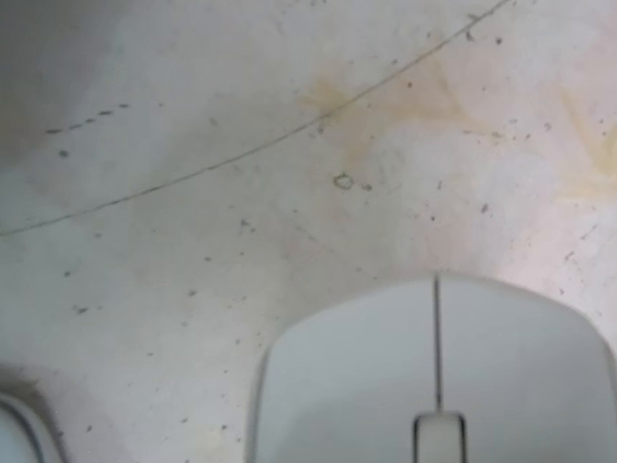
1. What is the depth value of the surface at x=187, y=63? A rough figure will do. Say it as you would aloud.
thirteen centimetres
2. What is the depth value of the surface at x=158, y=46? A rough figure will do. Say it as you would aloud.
thirteen centimetres
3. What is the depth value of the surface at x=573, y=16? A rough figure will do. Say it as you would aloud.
eleven centimetres
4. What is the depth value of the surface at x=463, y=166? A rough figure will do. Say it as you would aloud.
twelve centimetres
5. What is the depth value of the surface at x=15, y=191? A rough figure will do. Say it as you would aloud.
fifteen centimetres
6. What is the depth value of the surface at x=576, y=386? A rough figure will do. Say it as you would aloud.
six centimetres
